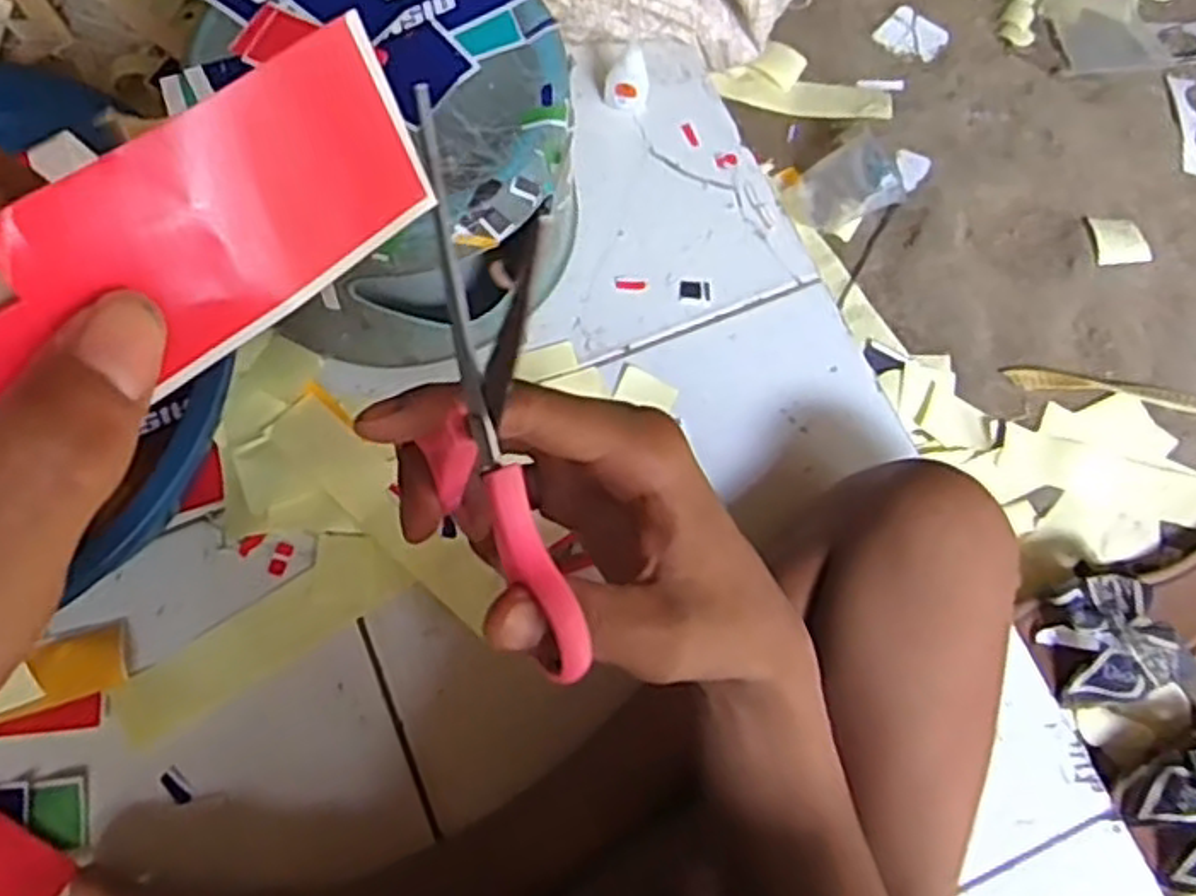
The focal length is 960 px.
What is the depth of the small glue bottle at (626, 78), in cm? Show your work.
Opposite edges: (636, 43), (621, 110)
Real span ≈ 5.2 cm
Apparent span = √((636 - 621)² + (110 - 43)²) = 69 px
Distance = focal length · real span / apparent span = 960 · 5.2 / 69 = 72.3 cm
